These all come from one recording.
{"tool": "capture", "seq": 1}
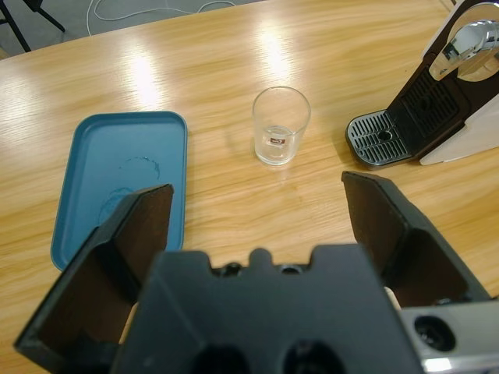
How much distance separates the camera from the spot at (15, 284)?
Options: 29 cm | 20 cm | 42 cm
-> 29 cm
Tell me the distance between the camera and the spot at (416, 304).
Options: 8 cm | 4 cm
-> 8 cm
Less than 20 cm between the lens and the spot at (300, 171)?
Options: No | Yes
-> No
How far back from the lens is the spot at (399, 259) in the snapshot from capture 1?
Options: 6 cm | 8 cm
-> 8 cm
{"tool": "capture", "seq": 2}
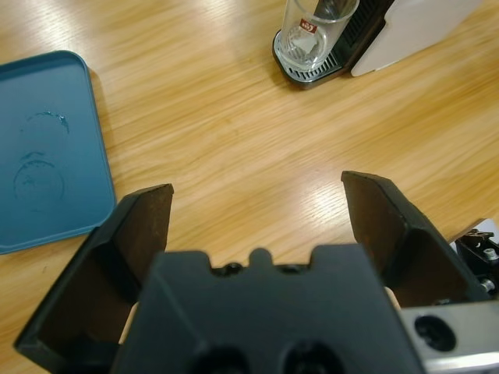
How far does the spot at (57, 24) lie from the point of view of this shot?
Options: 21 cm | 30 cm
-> 30 cm
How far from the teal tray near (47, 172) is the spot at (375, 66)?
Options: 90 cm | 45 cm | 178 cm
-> 45 cm
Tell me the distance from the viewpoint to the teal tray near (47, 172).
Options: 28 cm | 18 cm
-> 28 cm
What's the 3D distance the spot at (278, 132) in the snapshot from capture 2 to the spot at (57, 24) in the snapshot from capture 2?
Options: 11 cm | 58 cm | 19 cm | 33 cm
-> 33 cm
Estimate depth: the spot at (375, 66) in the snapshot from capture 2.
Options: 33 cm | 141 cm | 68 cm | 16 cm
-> 33 cm
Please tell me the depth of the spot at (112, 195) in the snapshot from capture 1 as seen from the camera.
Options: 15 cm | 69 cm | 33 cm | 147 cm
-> 33 cm
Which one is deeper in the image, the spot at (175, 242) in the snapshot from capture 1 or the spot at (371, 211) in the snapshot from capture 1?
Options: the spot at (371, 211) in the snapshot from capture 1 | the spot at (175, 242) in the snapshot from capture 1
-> the spot at (175, 242) in the snapshot from capture 1
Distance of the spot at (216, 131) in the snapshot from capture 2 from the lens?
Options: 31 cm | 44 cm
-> 31 cm
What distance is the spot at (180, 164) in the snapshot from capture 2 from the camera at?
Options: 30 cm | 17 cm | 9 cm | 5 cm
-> 30 cm
